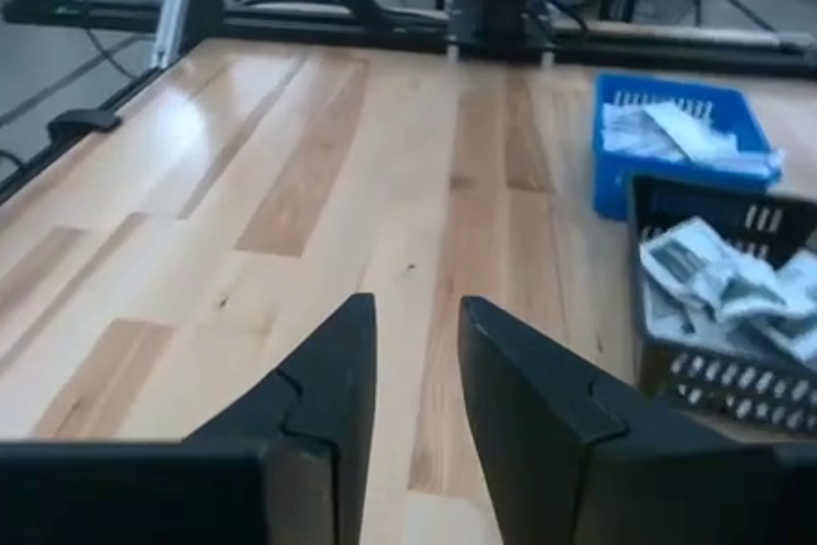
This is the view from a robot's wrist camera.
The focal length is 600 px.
the black tray at (771, 394) ahead of fingertips along the gripper's pointing direction (centimeters): 11.9
left/right shift for the black tray at (771, 394) (centimeters): 16.6 right
tool-frame up/down offset to the black tray at (771, 394) (centimeters): 10.6 down
